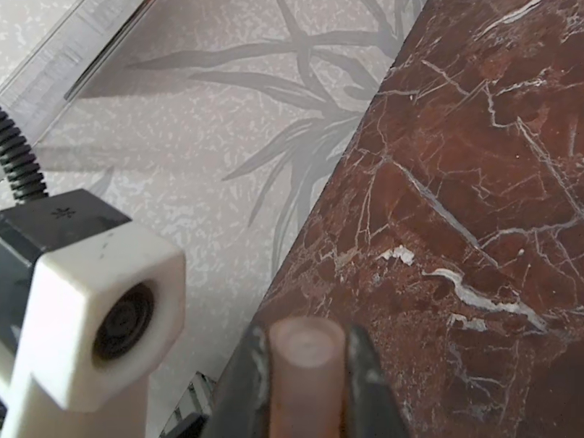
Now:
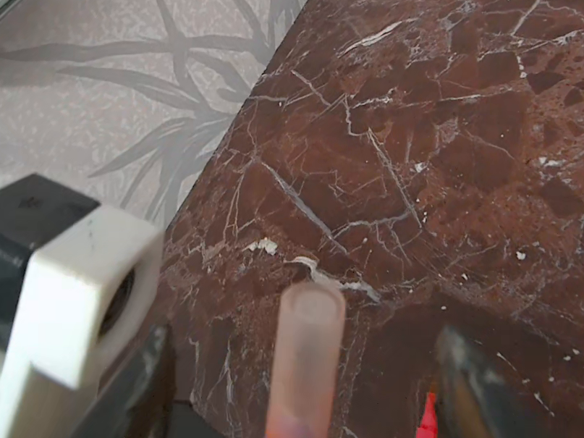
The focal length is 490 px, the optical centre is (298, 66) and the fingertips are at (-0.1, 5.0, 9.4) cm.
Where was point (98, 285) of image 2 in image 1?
[89, 297]
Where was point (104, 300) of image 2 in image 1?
[94, 314]
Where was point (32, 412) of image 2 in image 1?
[41, 432]
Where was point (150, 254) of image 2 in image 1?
[163, 271]
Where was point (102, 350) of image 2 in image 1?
[115, 371]
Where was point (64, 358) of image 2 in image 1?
[56, 373]
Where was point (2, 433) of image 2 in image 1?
out of view
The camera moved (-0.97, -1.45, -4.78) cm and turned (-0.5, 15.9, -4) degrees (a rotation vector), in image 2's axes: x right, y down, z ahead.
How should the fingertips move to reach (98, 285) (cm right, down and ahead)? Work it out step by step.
In image 1: (89, 297)
Lens distortion: small
With the camera's turn undone = (89, 297) rotated by (0.5, -15.9, 4) degrees = (-117, 312)
Disparity in x = -117 - 98 = -215 px
Pixels from centre = -117 - 298 = -415 px
Depth = (focal length · move right - pixels from centre · move ahead) / disparity = (490 · (-0.97) - (-415) · (-4.78)) / (-215) = (-475.3 - 1983.7) / (-215) = -2459 / (-215) = 11.4 cm
Right of the camera ≈ -4.7 cm
Down from the camera ≈ 4.8 cm
Offset = (right, down, depth) - fingertips = (-4.7, 4.8, 11.4) - (-0.1, 5.0, 9.4) = (-4.6, -0.2, 2.0) cm
Between the fingers? no
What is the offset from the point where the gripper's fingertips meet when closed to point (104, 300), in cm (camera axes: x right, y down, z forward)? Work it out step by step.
In image 1: (94, 314)
Lens distortion: small
With the camera's turn undone = (94, 314) rotated by (0.5, -15.9, 4) degrees = (-112, 331)
Disparity in x = -112 - 104 = -216 px
Pixels from centre = -112 - 298 = -410 px
Depth = (focal length · move right - pixels from centre · move ahead) / disparity = (490 · (-0.97) - (-410) · (-4.78)) / (-216) = (-475.3 - 1959.8) / (-216) = -2435.1 / (-216) = 11.3 cm
Right of the camera ≈ -4.5 cm
Down from the camera ≈ 5.0 cm
Offset = (right, down, depth) - fingertips = (-4.5, 5.0, 11.3) - (-0.1, 5.0, 9.4) = (-4.4, 0.0, 1.9) cm
Between the fingers? no
